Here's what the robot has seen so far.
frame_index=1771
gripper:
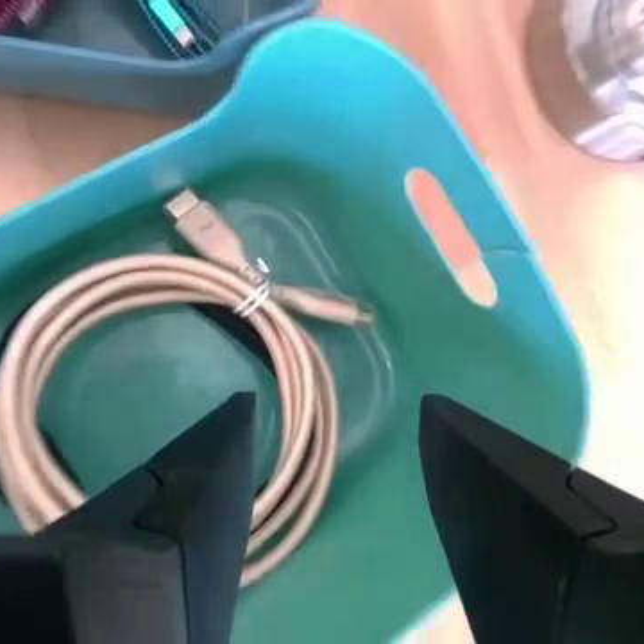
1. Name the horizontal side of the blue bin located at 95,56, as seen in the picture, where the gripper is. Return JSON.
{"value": "right"}
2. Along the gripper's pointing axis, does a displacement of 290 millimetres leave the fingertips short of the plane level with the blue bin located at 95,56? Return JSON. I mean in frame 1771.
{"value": false}
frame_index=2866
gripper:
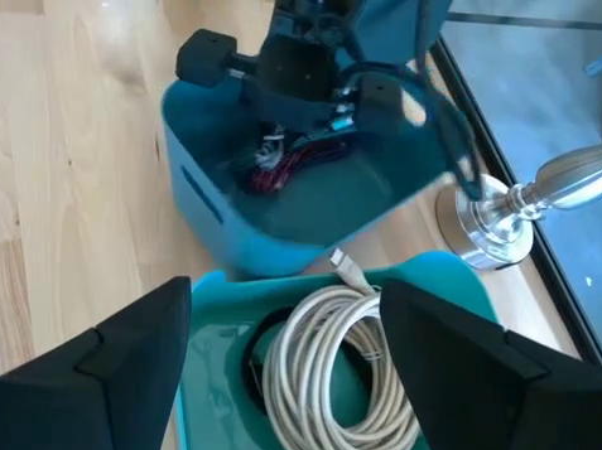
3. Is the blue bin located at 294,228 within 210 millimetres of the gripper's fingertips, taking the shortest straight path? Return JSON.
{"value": false}
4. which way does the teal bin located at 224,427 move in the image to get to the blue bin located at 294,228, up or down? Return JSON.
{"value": "up"}
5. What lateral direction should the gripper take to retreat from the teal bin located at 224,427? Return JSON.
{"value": "right"}
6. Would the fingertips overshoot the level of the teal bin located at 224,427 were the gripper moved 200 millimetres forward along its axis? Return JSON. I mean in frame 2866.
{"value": true}
